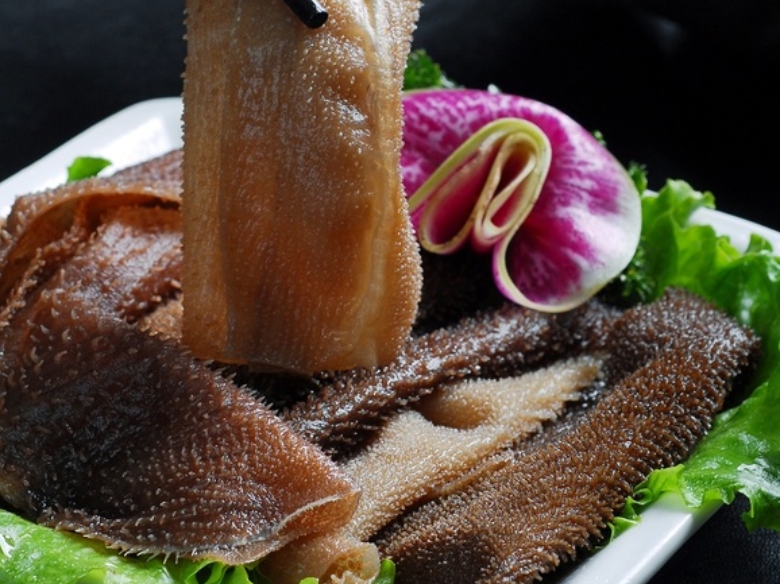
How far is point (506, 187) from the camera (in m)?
0.722
